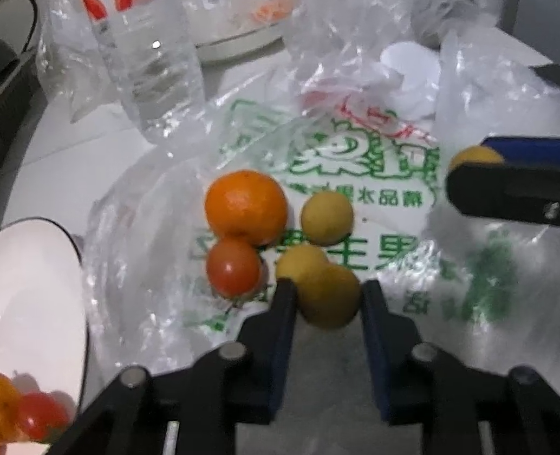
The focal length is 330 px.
Q1. Point <349, 127> vs point <432, 407>, which is nearer the lens?
A1. Point <432, 407>.

Q2. What's the camera's distance to point <272, 283> in centimetres?
A2. About 15.9cm from the camera.

Q3. what is distance of point <347, 116> to the camera
Report lengths in centimetres.
A3. The camera is 19.8cm from point <347, 116>.

Q4. Which is the more distant of point <83, 272> and point <199, 69>?
A4. Farther: point <199, 69>

Q5. What's the camera depth reading for point <331, 126> in centimetres?
A5. It's roughly 20.5cm from the lens.

